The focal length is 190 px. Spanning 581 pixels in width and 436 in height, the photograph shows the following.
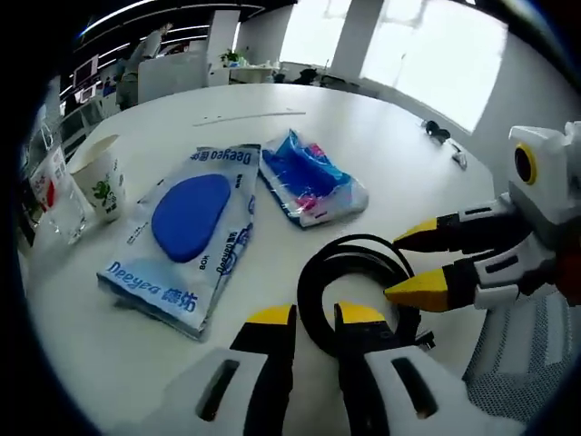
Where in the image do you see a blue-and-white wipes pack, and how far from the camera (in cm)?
(191, 236), 14.1 cm

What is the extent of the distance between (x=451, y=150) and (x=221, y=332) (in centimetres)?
113.1

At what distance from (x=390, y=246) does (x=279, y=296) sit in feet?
0.371

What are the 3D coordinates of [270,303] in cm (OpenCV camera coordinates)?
(-2.8, 5.9, 13.2)

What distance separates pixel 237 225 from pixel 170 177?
12.0cm

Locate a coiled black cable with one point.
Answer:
[318,272]

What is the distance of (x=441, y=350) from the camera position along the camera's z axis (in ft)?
0.392

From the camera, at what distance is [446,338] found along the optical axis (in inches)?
5.05

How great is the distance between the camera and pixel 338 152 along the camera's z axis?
32.4 cm

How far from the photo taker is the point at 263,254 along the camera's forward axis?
0.520ft

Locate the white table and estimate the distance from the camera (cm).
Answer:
(382, 137), 46.5 cm

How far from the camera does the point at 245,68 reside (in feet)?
7.239

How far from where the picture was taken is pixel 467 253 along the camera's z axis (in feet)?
0.432

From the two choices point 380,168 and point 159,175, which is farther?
point 380,168

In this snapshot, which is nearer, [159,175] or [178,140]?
[159,175]

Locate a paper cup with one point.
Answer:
[103, 182]

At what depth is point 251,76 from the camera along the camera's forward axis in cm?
298.3

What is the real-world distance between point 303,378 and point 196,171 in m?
0.238

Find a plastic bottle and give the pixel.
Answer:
[54,196]

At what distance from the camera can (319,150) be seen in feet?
0.899

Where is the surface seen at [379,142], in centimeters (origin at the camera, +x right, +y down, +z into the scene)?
(17.7, -20.3, 42.7)

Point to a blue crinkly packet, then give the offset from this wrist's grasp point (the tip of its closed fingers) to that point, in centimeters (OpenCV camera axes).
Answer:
(314, 182), offset (0.9, -9.6, 8.4)

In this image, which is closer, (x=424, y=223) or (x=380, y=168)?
(x=424, y=223)
